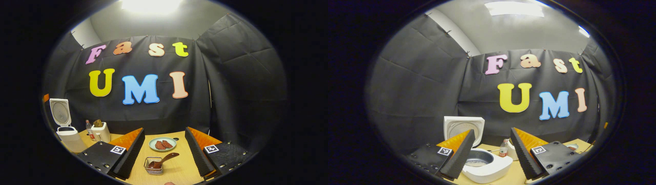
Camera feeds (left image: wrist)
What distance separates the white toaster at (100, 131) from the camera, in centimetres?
41.2 centimetres

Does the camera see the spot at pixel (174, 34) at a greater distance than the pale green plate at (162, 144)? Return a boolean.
true

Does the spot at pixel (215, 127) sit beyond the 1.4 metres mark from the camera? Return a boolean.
false

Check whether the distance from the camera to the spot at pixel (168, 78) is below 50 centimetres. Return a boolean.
false

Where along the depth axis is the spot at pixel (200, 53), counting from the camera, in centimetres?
89.8 centimetres

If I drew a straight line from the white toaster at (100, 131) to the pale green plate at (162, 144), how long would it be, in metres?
0.480 metres

